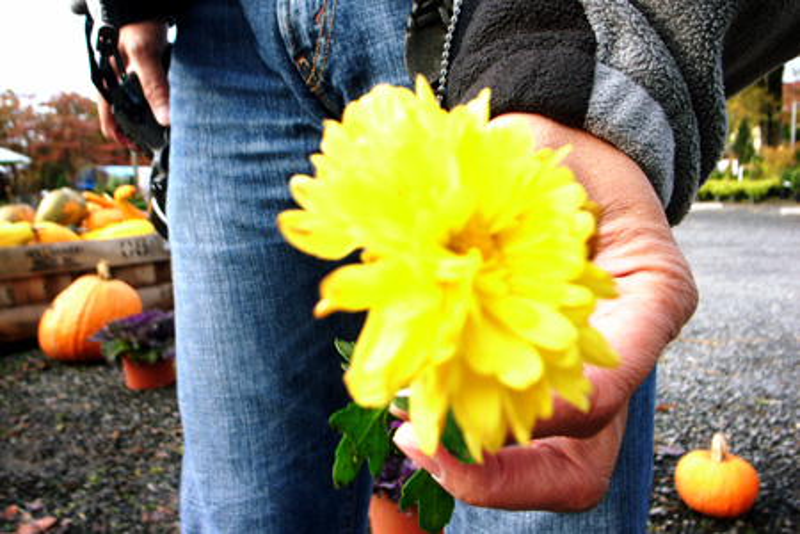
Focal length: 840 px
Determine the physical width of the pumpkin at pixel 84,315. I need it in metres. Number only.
0.27
